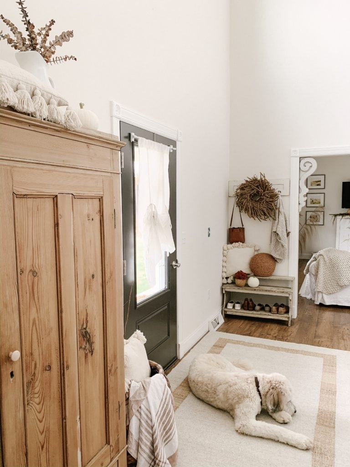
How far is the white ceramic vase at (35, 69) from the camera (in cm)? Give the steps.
Endpoints: (15, 57), (54, 84)
Real size ≈ 18.5 cm
Size in pixels = √((54 - 15)² + (84 - 57)²) = 47 px
Focal length ≈ 360 px
Distance from the camera = focal length · real size / size in pixels = 360 · 18.5 / 47 = 141.7 cm
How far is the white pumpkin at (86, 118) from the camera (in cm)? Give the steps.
Endpoints: (81, 102), (92, 130)
Real size ≈ 12.4 cm
Size in pixels = √((92 - 81)² + (130 - 102)²) = 30 px
Distance from the camera = focal length · real size / size in pixels = 360 · 12.4 / 30 = 148.8 cm
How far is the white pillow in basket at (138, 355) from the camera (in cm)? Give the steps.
Endpoints: (136, 330), (138, 382)
Real size ≈ 30.7 cm
Size in pixels = √((138 - 136)² + (382 - 330)²) = 52 px
Distance from the camera = focal length · real size / size in pixels = 360 · 30.7 / 52 = 212.5 cm
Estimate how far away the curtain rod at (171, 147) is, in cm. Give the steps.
Endpoints: (129, 136), (175, 150)
Real size ≈ 33.7 cm
Size in pixels = √((175 - 129)² + (150 - 136)²) = 48 px
Distance from the camera = focal length · real size / size in pixels = 360 · 33.7 / 48 = 252.8 cm
